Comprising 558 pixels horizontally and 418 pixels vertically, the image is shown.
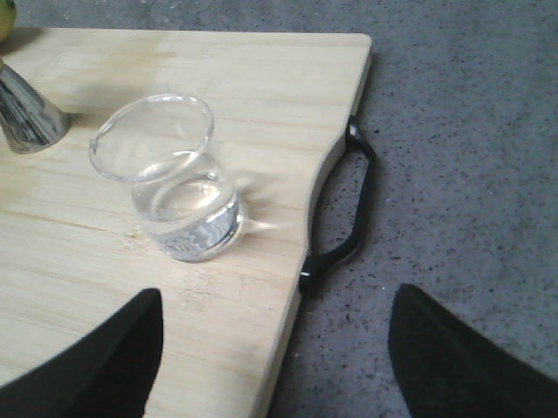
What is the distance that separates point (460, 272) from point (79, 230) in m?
0.181

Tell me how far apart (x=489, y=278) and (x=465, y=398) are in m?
0.120

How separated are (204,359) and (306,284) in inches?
2.01

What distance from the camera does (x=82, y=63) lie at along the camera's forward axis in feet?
1.069

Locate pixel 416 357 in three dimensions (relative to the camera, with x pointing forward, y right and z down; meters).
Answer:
(0.101, 0.032, 0.035)

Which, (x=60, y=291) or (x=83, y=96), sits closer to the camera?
(x=60, y=291)

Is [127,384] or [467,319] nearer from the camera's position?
[127,384]

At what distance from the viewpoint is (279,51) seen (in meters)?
0.294

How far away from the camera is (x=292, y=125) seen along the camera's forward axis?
24.2 centimetres

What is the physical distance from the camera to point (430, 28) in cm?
31.6

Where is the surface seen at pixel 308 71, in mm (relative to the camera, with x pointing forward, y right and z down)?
(273, 19, -88)

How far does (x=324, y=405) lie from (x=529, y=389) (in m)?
0.104

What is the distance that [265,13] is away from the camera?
369mm

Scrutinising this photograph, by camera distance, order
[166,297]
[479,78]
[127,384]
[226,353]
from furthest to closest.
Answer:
[479,78] > [166,297] > [226,353] > [127,384]

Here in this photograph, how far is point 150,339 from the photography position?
10.6cm

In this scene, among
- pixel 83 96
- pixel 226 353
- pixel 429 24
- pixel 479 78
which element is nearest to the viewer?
pixel 226 353

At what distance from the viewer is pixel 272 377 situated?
0.160 metres

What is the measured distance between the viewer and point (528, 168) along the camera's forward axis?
0.220 meters

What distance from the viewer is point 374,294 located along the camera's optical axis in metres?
0.188

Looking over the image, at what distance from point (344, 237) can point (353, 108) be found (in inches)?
3.33

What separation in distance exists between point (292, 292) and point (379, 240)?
56 millimetres

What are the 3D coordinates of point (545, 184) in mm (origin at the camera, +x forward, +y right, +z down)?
(212, 132, -12)

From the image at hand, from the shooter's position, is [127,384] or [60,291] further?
[60,291]
